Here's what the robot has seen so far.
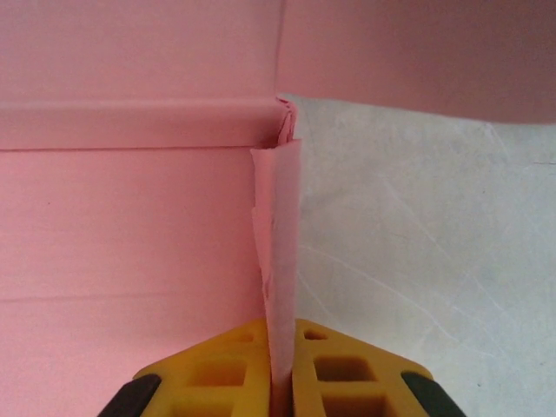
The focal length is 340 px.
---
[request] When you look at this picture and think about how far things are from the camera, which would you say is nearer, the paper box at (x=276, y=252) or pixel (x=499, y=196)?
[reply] The paper box at (x=276, y=252).
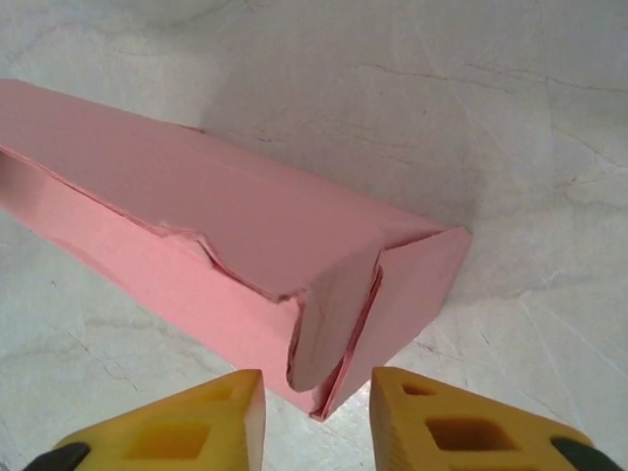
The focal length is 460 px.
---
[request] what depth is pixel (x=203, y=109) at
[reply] Around 24.7 cm.
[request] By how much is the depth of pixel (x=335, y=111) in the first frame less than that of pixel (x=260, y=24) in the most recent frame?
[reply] 13.0 cm.
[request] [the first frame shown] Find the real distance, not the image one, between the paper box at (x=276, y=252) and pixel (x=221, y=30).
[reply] Around 6.2 cm.
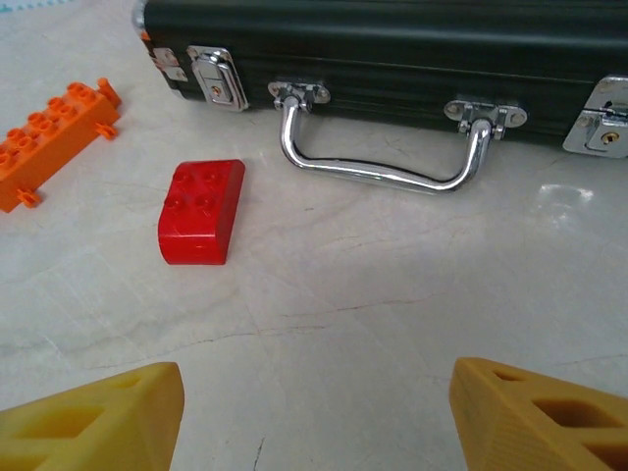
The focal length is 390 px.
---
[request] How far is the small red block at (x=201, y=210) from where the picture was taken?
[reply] Around 18.8 cm.
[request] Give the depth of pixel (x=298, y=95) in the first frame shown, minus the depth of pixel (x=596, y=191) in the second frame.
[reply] -6.9 cm.
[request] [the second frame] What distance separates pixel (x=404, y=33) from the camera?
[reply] Around 19.3 cm.
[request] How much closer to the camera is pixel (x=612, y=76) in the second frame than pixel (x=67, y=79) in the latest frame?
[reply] 14.7 cm.
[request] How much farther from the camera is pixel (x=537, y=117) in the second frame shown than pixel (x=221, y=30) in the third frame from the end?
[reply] 8.0 cm.
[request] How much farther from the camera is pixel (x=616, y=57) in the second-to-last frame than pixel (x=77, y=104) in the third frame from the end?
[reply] 6.6 cm.
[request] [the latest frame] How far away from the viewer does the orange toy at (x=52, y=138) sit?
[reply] Around 24.3 cm.
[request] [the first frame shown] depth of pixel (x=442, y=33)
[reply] Around 9.7 cm.
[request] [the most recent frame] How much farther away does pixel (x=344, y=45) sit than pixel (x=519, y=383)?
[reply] Around 10.2 cm.
